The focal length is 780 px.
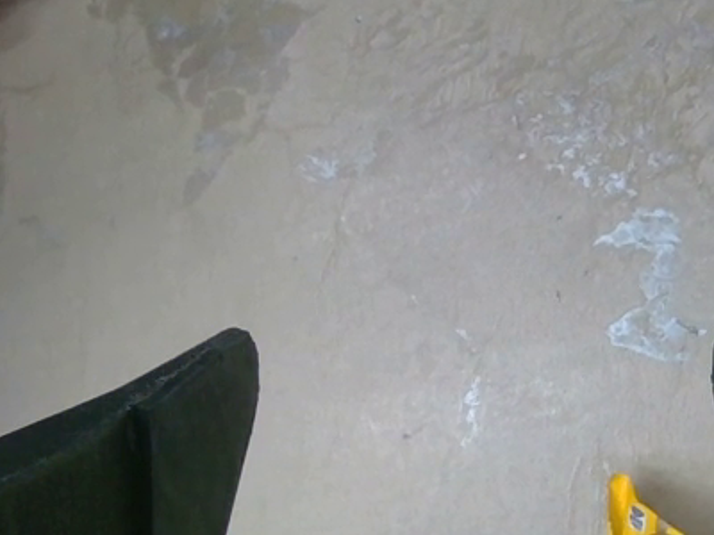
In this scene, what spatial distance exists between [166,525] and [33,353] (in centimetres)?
40.0

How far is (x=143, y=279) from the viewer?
43.6 cm

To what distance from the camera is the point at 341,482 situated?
14.08 inches

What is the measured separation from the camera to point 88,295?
0.459 metres

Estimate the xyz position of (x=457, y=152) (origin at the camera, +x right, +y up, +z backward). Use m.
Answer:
(0.045, 0.050, -0.335)

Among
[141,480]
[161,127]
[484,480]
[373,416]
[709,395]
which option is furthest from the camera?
[161,127]

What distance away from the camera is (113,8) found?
46.4 cm

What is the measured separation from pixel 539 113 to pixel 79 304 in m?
0.284

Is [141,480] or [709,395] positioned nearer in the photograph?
[141,480]

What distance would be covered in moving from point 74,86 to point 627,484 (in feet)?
1.240

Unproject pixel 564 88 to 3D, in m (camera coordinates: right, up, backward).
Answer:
(0.086, 0.074, -0.309)

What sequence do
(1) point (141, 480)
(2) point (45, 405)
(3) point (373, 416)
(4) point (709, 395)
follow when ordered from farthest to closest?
(2) point (45, 405) → (3) point (373, 416) → (4) point (709, 395) → (1) point (141, 480)

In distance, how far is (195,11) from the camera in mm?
428

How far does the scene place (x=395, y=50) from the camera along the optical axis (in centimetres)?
35.6

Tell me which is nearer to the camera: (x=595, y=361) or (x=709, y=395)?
(x=709, y=395)

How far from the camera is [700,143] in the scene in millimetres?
276

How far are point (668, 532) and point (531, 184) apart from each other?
14.5 cm

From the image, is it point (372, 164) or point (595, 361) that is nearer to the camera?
point (595, 361)

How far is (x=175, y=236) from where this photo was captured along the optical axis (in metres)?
0.425

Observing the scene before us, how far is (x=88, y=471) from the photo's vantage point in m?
0.094

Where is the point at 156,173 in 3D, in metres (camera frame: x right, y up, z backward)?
(-0.104, 0.050, -0.436)

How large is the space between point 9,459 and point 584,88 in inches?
10.46

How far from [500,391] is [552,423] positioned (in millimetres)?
26
